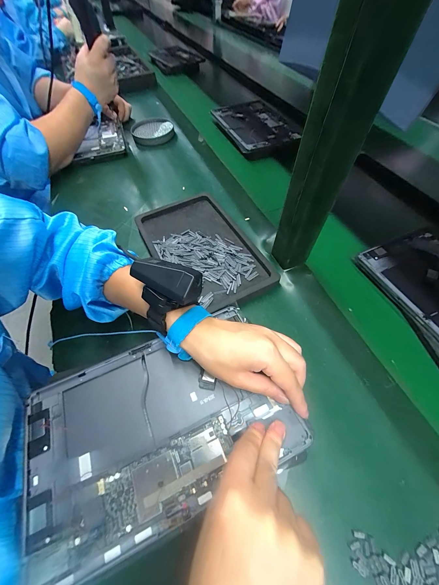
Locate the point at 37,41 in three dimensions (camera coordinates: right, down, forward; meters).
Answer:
(-0.725, -1.003, 0.919)

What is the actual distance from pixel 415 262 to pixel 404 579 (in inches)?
14.65

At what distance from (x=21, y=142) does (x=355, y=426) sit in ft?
2.338

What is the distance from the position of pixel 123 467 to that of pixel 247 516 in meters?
0.136

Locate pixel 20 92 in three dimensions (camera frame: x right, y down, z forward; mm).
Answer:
(-515, -520, 596)

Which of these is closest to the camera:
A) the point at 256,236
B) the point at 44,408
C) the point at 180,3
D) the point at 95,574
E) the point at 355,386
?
the point at 95,574

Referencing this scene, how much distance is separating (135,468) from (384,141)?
908mm

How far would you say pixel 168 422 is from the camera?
235 mm

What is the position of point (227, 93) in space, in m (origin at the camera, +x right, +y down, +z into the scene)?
(0.032, -0.828, 0.958)

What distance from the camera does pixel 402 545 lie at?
205mm

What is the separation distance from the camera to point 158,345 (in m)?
0.279

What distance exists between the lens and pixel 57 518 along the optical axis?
0.642 feet

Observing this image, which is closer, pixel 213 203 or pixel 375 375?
pixel 375 375

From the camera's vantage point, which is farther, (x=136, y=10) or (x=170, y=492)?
(x=136, y=10)

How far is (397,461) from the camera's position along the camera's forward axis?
23.7 cm

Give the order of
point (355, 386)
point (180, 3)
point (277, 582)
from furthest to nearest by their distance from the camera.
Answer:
point (180, 3)
point (355, 386)
point (277, 582)

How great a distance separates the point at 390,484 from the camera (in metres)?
0.228

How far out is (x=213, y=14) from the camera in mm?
1378

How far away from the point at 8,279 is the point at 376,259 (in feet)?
1.618

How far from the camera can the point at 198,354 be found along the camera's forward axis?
22.6 centimetres

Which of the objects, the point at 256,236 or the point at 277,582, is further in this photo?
the point at 256,236

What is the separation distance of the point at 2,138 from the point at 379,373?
0.726 meters

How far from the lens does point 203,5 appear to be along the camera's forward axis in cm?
142.0
